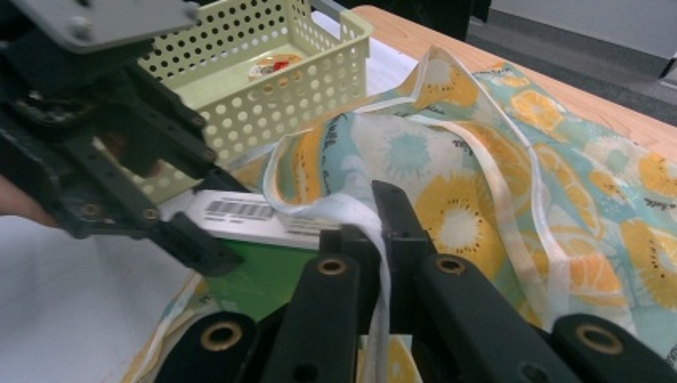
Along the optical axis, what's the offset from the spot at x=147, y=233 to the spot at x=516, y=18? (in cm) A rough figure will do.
145 cm

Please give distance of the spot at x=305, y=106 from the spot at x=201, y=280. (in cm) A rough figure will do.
19 cm

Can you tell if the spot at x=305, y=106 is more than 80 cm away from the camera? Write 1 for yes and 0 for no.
0

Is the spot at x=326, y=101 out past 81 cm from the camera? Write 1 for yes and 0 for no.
0

